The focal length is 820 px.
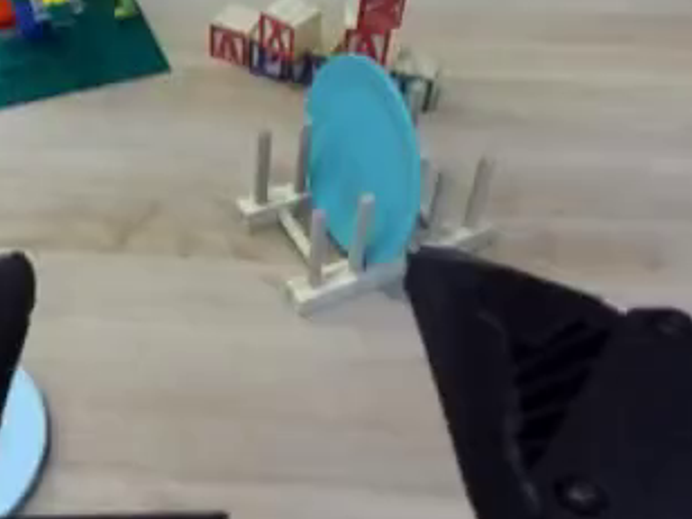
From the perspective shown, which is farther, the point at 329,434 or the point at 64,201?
the point at 64,201

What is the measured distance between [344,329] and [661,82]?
32.5 centimetres

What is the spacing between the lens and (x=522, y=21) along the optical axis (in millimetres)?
660

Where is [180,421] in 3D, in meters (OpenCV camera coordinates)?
(-0.083, 0.081, 0.409)

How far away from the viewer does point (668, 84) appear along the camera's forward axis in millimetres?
623

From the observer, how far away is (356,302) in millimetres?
468

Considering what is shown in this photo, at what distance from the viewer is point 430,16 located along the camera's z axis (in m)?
0.652

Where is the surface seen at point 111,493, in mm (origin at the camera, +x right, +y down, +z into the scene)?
(-110, 110, 381)

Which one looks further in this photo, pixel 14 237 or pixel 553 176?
pixel 553 176

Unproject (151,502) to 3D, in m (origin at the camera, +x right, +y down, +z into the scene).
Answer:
(-0.091, 0.114, 0.382)

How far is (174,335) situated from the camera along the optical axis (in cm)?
44.0

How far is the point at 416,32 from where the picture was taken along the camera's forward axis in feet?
2.090

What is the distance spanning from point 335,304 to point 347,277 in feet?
0.060

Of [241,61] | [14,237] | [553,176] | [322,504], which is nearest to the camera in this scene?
[322,504]

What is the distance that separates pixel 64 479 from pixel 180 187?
0.199 meters

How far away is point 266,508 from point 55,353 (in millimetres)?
138

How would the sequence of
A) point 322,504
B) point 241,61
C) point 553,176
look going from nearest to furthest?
point 322,504, point 553,176, point 241,61

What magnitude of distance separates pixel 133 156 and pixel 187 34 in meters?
0.140

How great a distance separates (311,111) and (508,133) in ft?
0.521

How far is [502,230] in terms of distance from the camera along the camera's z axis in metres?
0.514

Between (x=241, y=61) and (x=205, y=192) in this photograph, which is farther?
(x=241, y=61)

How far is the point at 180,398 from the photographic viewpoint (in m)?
0.417

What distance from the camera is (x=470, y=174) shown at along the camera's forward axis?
0.543 metres
